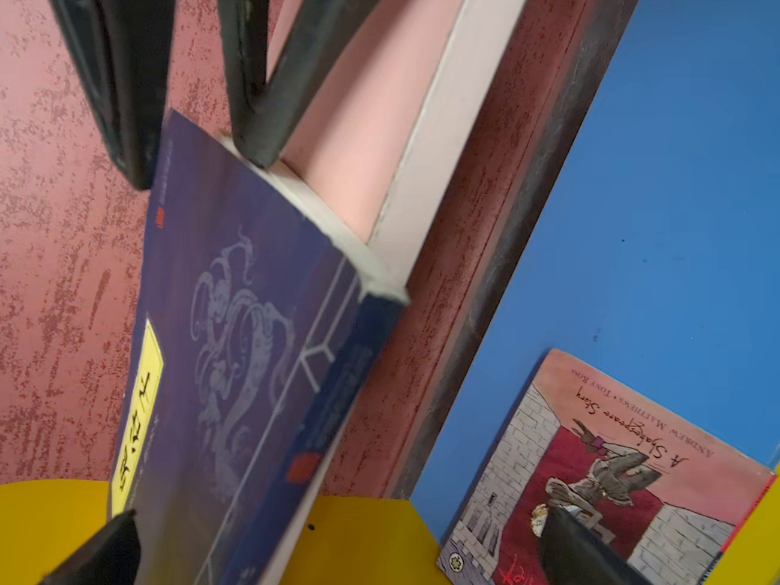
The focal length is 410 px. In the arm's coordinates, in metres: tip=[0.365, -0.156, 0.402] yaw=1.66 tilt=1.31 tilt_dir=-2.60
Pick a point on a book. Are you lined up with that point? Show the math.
Book: pixel (593, 452)
Where the gripper would land if it went straight down: (762, 559)
Gap right in the image ≈ -0.058 m
Gap up in the image ≈ 0.060 m
Image right, in the arm's axes = (cos(yaw), sin(yaw)) = (cos(1.66), sin(1.66)) = (-0.089, 0.996)
Image up, in the arm's axes = (-sin(yaw), cos(yaw)) = (-0.996, -0.089)
Move = gap right × image right + gap up × image up = -0.058 × (-0.089, 0.996) + 0.060 × (-0.996, -0.089) = (-0.055, -0.063) m
Goal = tip + move = (0.365, -0.156) + (-0.055, -0.063) = (0.310, -0.219) m
Distance to move = √((-0.055)² + (-0.063)²) = 0.084 m
Lined up (within 0.02 m)? 0.084 ≥ 0.02, so no
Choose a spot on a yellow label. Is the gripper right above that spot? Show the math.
Yellow label: pixel (146, 380)
Where the gripper would land if it went straight down: (762, 559)
Gap right in the image ≈ -0.070 m
Gap up in the image ≈ 0.053 m
Image right, in the arm's axes = (cos(yaw), sin(yaw)) = (cos(1.66), sin(1.66)) = (-0.089, 0.996)
Image up, in the arm's axes = (-sin(yaw), cos(yaw)) = (-0.996, -0.089)
Move = gap right × image right + gap up × image up = -0.070 × (-0.089, 0.996) + 0.053 × (-0.996, -0.089) = (-0.047, -0.074) m
Goal = tip + move = (0.365, -0.156) + (-0.047, -0.074) = (0.318, -0.230) m
Distance to move = √((-0.047)² + (-0.074)²) = 0.088 m
Lined up (within 0.02 m)? 0.088 ≥ 0.02, so no
